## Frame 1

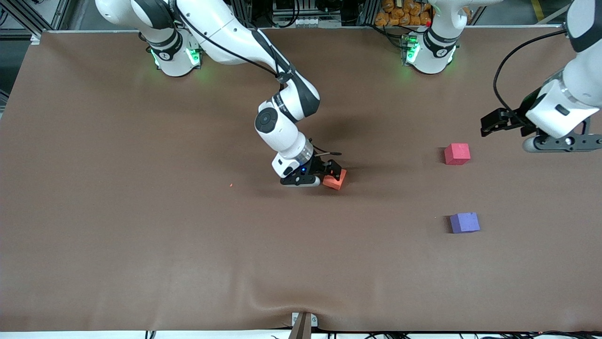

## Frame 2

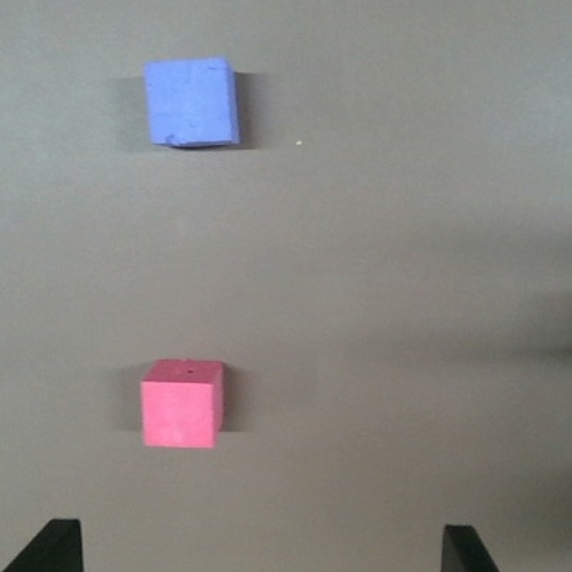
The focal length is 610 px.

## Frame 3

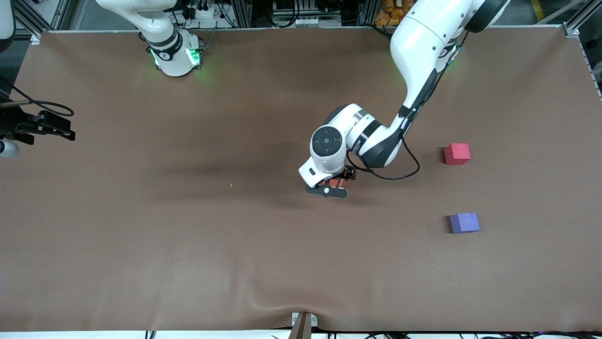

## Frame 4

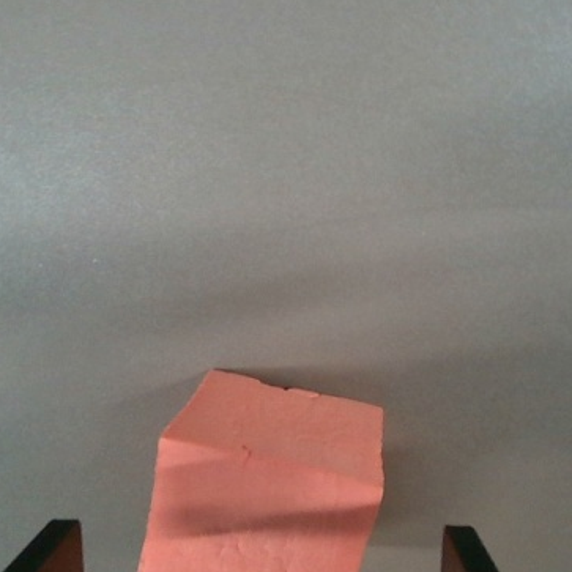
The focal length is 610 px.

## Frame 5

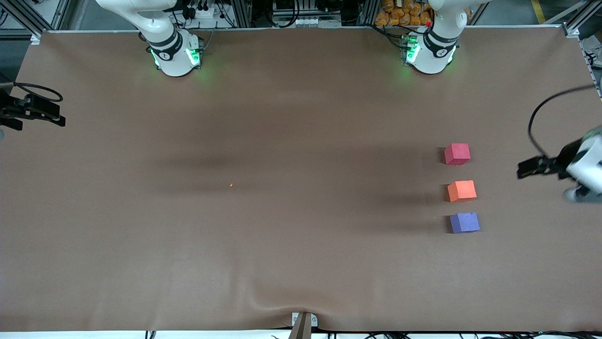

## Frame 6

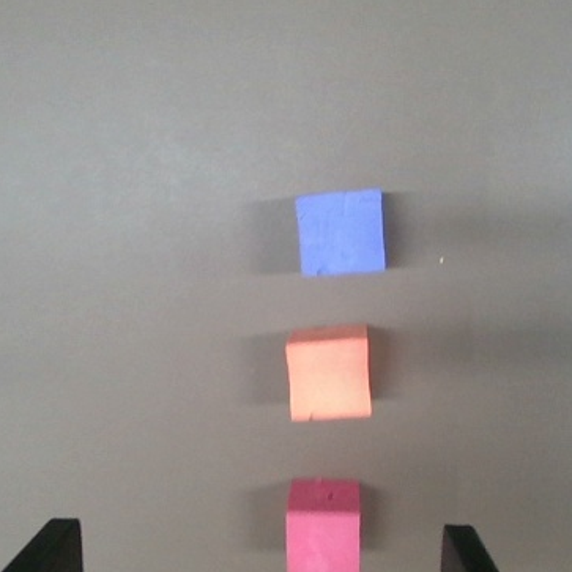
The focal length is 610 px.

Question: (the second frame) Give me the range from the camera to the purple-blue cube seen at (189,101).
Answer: 453 millimeters

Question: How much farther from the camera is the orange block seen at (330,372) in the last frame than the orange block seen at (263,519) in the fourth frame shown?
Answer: 299 millimeters

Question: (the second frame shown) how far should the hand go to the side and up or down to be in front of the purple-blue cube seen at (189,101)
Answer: left by 73 millimeters / up by 205 millimeters

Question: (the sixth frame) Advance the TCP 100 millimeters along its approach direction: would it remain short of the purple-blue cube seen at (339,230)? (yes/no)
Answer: yes

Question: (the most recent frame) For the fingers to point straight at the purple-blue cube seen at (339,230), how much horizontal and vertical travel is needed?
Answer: right by 37 millimeters / up by 108 millimeters

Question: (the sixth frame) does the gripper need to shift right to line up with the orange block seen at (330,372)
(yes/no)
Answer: yes

